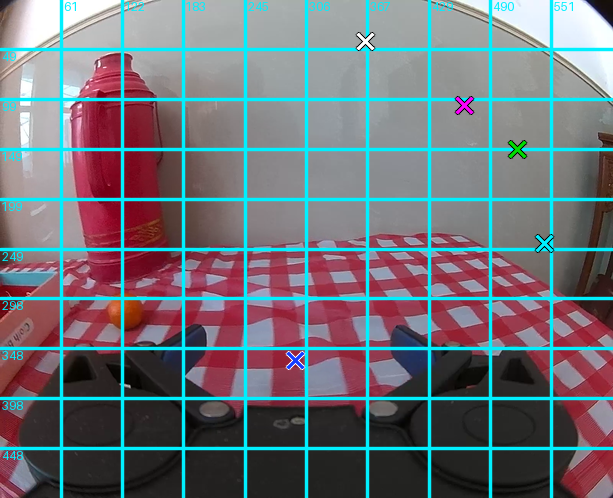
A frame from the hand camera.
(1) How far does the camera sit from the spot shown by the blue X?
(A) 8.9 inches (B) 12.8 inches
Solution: A
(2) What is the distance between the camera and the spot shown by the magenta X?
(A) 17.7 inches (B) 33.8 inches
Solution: A
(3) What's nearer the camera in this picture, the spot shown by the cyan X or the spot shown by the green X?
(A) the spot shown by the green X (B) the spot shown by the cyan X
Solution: A
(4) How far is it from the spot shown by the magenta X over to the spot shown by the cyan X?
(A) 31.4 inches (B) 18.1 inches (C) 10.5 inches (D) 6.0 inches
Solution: B
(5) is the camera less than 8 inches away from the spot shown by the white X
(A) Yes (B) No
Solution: B
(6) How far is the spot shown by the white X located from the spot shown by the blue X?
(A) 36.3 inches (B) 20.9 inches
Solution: B
